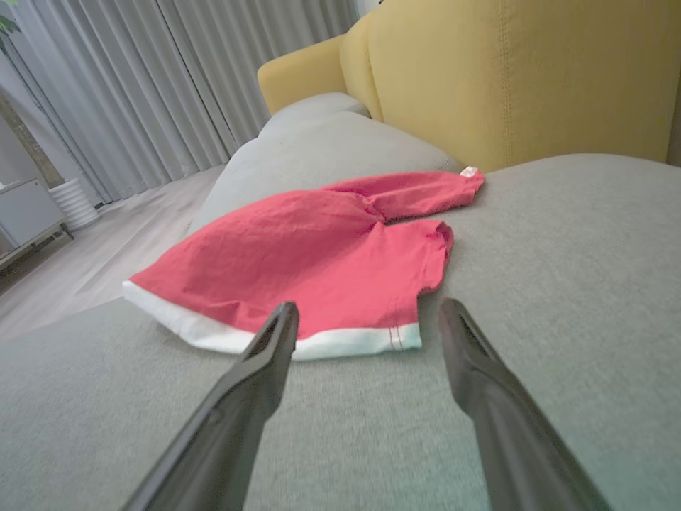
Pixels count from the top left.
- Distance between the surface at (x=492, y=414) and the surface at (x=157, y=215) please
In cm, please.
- Around 280.7cm
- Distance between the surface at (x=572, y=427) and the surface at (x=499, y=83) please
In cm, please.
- Around 50.9cm
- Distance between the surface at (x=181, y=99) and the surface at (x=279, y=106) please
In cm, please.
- Around 120.7cm
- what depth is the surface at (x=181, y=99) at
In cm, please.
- Around 337.4cm
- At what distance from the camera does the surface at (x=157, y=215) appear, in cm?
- Around 253.6cm
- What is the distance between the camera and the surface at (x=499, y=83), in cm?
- Around 50.8cm
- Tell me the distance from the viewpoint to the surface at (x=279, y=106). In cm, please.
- Around 275.0cm
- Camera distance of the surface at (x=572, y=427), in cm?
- Around 13.7cm
